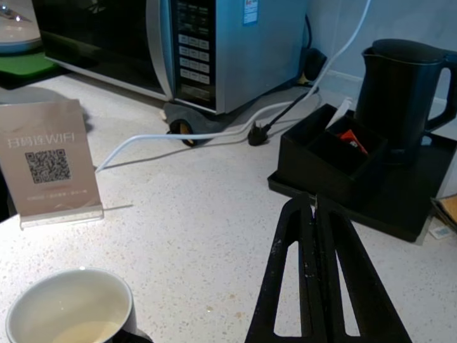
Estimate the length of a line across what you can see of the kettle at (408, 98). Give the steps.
True span ≈ 19.3 cm
Edges: (400, 162), (417, 42)
Span in the image = √((417 - 400)² + (162 - 42)²) = 121 px
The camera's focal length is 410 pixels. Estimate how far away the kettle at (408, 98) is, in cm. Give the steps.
Depth = focal length × true span / span in the image = 410 × 19.3 / 121 = 65.4 cm
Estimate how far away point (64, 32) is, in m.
0.850
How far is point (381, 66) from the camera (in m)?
0.637
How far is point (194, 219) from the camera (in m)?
0.564
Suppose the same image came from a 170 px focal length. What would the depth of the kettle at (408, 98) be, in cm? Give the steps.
Depth = focal length × true span / span in the image = 170 × 19.3 / 121 = 27.1 cm
